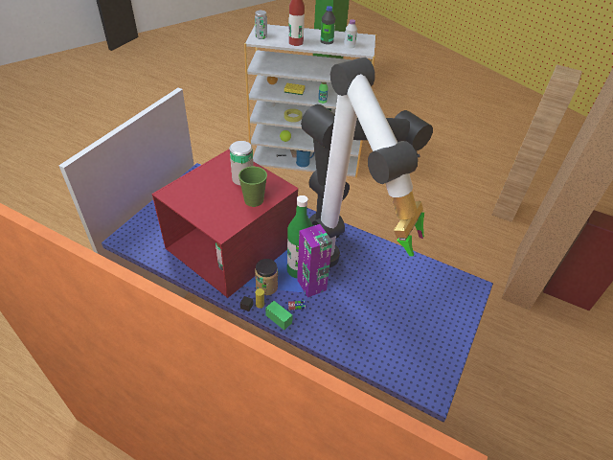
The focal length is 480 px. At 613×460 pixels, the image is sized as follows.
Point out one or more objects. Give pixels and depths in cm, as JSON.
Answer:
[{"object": "block", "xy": [279, 315], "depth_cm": 136.6}, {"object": "cup", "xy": [253, 191], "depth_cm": 133.7}, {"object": "jar", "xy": [266, 276], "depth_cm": 139.8}, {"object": "box", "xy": [313, 260], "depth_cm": 134.8}]

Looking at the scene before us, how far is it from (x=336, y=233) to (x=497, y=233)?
5.083ft

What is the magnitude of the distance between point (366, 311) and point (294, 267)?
25.4cm

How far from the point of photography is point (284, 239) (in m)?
1.549

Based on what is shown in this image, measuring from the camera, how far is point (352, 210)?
2.752 metres

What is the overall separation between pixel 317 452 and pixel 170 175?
50.24 inches

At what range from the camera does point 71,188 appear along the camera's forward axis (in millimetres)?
1429

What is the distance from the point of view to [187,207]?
1.376 m

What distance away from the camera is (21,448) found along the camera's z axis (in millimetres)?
1773

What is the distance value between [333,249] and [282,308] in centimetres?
26.9

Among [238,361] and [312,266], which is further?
[312,266]

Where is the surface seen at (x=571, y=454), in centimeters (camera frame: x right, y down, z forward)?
(101.1, 85.7, 184.1)

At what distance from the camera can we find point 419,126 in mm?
1434

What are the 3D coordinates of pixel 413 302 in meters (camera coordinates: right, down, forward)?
(0.326, 0.221, 1.471)

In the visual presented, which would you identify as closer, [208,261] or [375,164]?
[375,164]

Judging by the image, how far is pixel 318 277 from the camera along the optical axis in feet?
4.651

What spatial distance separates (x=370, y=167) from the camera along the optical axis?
3.287ft

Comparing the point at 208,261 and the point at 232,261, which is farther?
the point at 208,261
